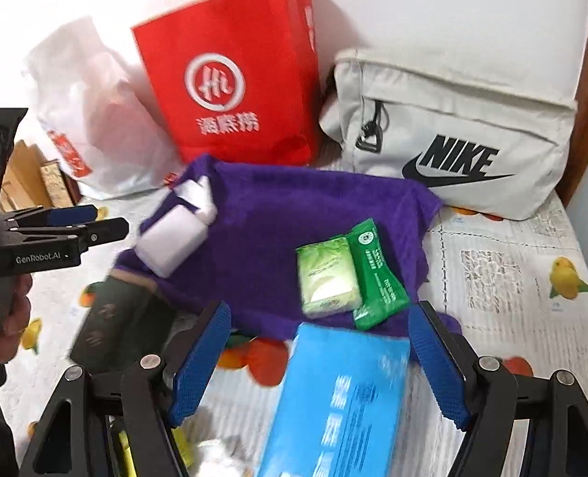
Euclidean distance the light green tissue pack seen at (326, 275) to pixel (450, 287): 13.7 cm.
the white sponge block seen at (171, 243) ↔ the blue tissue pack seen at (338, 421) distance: 25.5 cm.
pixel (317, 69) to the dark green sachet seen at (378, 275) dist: 32.1 cm.
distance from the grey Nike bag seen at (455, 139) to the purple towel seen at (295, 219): 21.8 cm.
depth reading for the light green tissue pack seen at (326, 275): 26.8 cm.
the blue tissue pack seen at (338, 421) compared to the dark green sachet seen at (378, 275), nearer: The blue tissue pack.
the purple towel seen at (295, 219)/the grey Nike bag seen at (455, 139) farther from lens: The purple towel.
